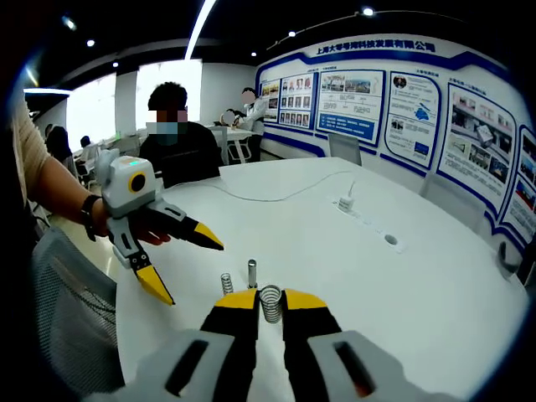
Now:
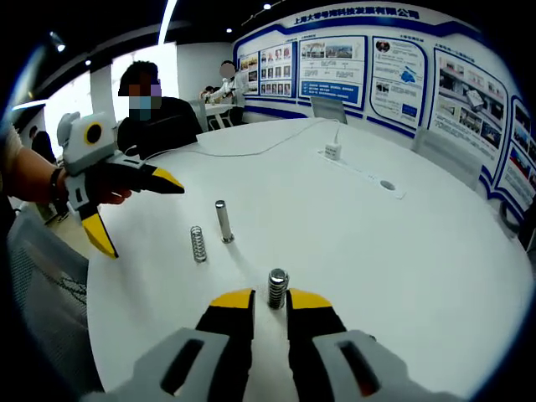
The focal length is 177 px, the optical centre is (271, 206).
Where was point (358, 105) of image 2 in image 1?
[373, 141]
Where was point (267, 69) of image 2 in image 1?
[288, 97]
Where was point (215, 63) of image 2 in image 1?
[238, 85]
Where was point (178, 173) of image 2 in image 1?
[204, 209]
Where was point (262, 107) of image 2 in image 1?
[280, 136]
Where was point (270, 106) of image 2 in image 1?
[288, 136]
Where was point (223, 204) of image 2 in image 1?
[254, 264]
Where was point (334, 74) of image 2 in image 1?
[352, 109]
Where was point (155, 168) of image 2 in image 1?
[196, 223]
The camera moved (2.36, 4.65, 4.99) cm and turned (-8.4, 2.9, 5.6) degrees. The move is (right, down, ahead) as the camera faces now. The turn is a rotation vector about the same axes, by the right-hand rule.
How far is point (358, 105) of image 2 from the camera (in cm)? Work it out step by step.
Same point in image 1: (373, 141)
Lens distortion: too large to triangulate
Depth: about 177.0 cm
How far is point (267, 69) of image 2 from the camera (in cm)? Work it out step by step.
Same point in image 1: (288, 97)
Lens distortion: too large to triangulate
Depth: about 276.4 cm
